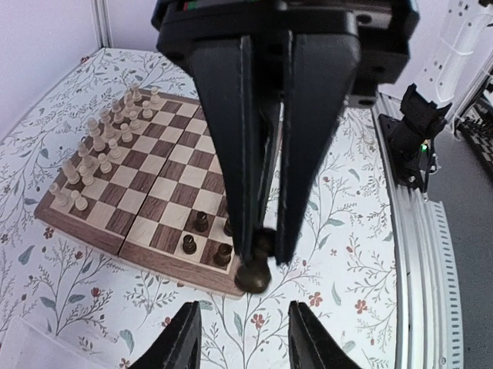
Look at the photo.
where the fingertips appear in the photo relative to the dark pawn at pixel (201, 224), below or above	below
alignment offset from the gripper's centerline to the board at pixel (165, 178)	left by 0.10 m, down by 0.05 m
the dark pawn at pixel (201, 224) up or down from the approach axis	down
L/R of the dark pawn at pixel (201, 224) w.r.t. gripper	left
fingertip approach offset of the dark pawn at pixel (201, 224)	0.17 m
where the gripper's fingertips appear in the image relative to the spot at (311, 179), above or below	below
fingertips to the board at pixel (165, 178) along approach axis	0.23 m
